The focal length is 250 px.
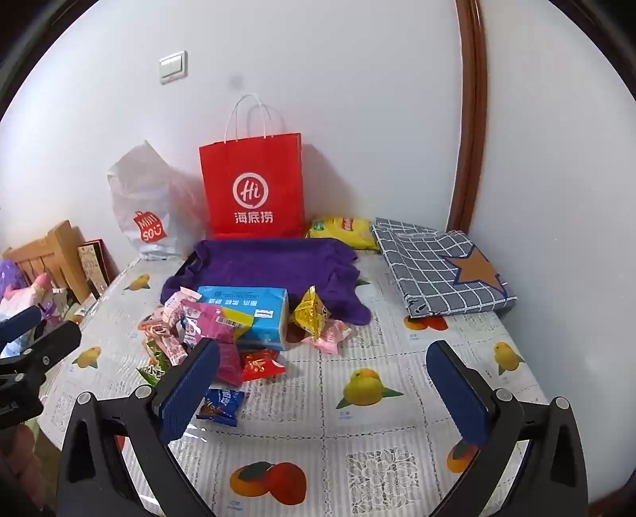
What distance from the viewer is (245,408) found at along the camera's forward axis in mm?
258

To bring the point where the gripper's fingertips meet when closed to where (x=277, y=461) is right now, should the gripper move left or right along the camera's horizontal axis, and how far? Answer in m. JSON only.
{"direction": "left", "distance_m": 0.050}

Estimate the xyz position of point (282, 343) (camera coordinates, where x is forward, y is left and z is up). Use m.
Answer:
(0.331, 0.055, -0.101)

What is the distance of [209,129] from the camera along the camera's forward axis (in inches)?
20.24

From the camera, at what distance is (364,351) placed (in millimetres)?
343

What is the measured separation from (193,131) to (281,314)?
0.546 metres

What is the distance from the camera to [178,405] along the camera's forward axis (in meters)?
0.064

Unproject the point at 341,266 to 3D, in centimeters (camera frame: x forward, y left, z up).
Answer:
(45.8, -3.5, 0.9)

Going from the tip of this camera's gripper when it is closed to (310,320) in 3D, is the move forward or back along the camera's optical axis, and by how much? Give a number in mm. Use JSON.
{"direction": "forward", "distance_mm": 201}

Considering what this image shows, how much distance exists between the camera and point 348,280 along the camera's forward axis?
0.452m

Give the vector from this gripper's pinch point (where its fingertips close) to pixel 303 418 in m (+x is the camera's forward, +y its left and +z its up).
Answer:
(0.122, 0.023, -0.137)

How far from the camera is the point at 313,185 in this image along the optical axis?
622 millimetres

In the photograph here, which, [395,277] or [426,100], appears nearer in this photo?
[395,277]

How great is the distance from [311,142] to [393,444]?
62.8cm

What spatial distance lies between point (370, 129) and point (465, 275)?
421 mm

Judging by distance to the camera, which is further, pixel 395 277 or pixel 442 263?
pixel 442 263

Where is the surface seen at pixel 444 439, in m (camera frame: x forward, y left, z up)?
(0.214, -0.145, -0.200)

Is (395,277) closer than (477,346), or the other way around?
(477,346)

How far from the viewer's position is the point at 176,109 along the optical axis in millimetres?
463

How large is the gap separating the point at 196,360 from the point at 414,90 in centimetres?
69.4

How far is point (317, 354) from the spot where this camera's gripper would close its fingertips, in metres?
0.228

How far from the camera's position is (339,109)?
0.510m

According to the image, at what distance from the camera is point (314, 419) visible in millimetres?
252

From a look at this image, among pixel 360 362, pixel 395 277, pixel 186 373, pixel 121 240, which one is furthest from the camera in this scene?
pixel 121 240

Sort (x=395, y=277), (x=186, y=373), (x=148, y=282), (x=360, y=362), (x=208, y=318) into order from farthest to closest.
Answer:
(x=148, y=282) → (x=395, y=277) → (x=360, y=362) → (x=208, y=318) → (x=186, y=373)

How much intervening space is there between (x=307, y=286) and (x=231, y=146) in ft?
1.104

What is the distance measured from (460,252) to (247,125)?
24.33 inches
